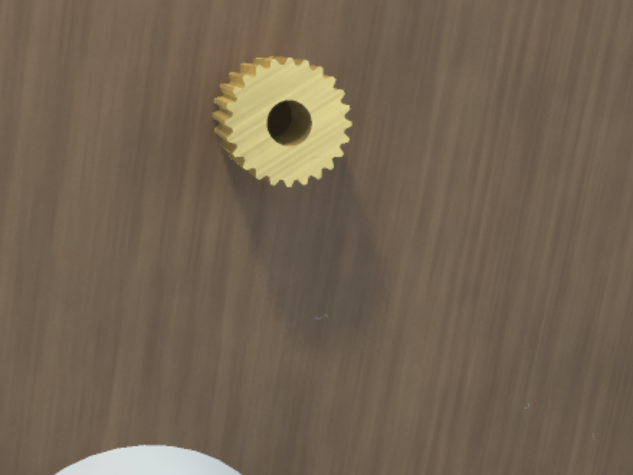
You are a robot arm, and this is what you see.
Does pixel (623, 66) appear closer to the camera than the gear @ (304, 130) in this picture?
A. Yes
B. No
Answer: B
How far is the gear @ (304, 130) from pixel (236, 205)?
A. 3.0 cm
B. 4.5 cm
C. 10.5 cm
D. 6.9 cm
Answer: A
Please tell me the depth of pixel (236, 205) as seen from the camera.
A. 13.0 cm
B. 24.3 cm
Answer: B
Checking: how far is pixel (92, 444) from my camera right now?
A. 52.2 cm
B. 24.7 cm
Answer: B
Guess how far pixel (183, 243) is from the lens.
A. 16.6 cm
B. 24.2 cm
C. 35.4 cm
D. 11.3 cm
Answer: B
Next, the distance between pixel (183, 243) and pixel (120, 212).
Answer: 1.7 cm
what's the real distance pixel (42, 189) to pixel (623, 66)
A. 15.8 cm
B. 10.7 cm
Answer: A
